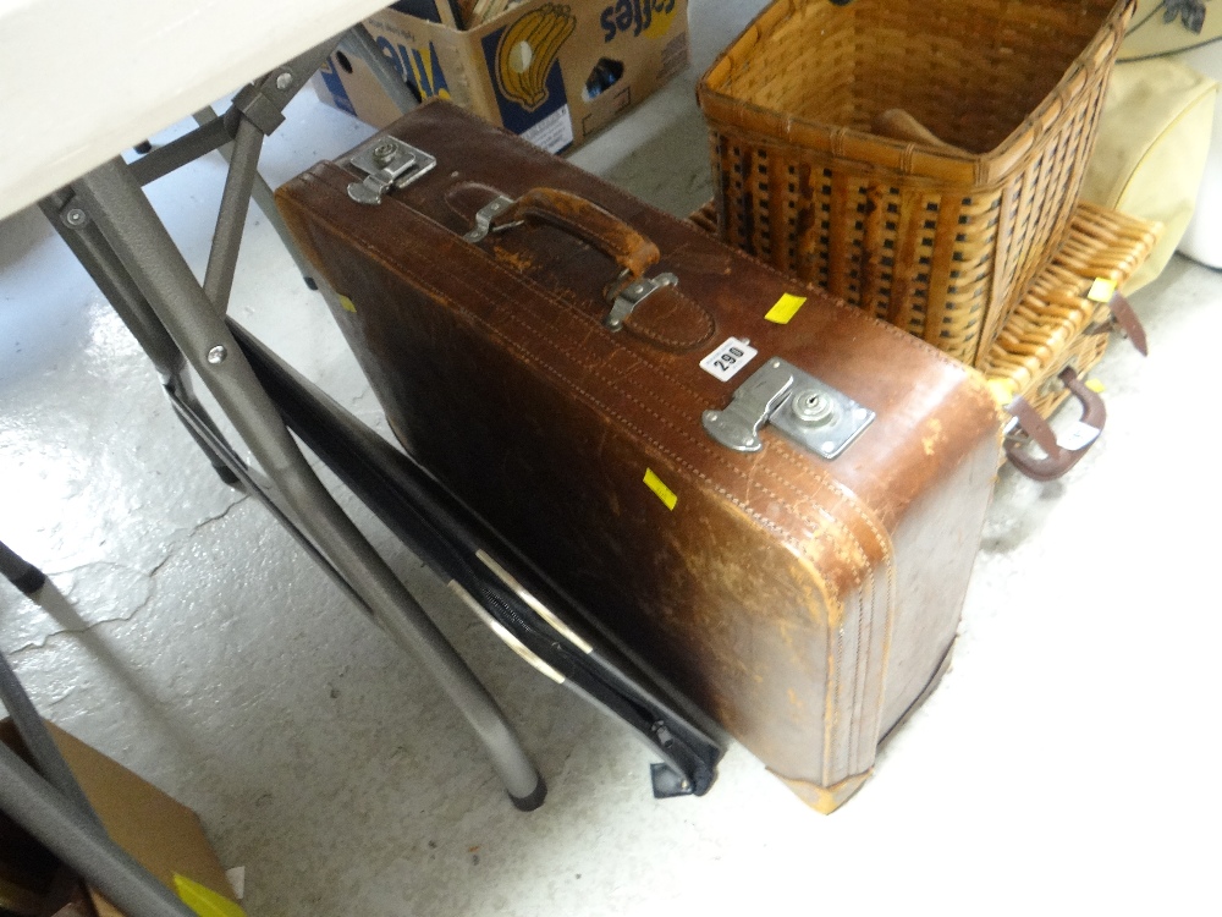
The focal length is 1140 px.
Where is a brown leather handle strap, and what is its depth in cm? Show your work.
Pixel: (587, 226)
Edges: (519, 197), (658, 258)
Apparent size = sqrt((658 - 519)^2 + (258 - 197)^2) = 152 px
Real size ≈ 11.0 cm
Distance = focal length * real size / apparent size = 1140 * 11.0 / 152 = 82.5 cm
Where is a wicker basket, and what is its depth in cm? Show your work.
Pixel: (1066, 308)
Edges: (1007, 401), (1124, 215)
Apparent size = sqrt((1124 - 1007)^2 + (401 - 215)^2) = 220 px
Real size ≈ 20.3 cm
Distance = focal length * real size / apparent size = 1140 * 20.3 / 220 = 105.2 cm
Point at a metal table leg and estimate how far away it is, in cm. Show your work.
Pixel: (284, 457)
Edges: (88, 179), (538, 805)
Apparent size = sqrt((538 - 88)^2 + (805 - 179)^2) = 771 px
Real size ≈ 52.3 cm
Distance = focal length * real size / apparent size = 1140 * 52.3 / 771 = 77.3 cm
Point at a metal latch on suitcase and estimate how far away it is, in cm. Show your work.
Pixel: (788, 412)
Edges: (705, 411), (875, 415)
Apparent size = sqrt((875 - 705)^2 + (415 - 411)^2) = 170 px
Real size ≈ 11.2 cm
Distance = focal length * real size / apparent size = 1140 * 11.2 / 170 = 75.1 cm
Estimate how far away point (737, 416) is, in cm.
75.7
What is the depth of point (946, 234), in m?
0.86
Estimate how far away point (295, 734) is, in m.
1.13
